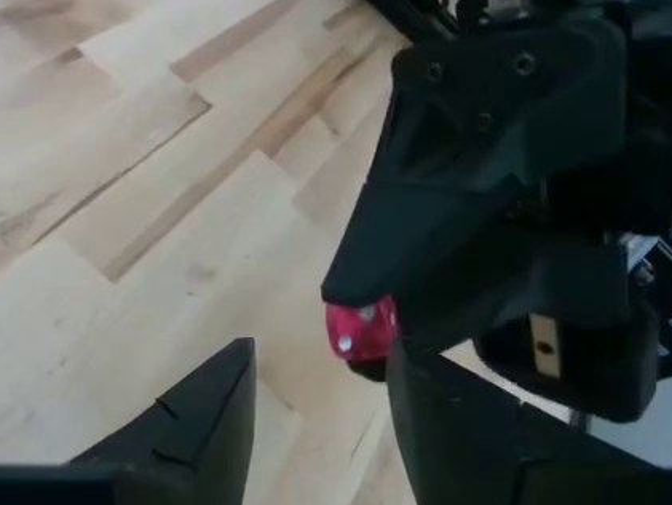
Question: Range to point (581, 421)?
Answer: 16.5 inches

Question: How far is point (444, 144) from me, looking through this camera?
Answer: 5.3 inches

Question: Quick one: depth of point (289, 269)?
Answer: 13.2 inches

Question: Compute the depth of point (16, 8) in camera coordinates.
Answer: 12.3 inches

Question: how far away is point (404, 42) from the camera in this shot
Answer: 22.0 inches

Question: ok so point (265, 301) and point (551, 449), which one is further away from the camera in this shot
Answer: Point (265, 301)

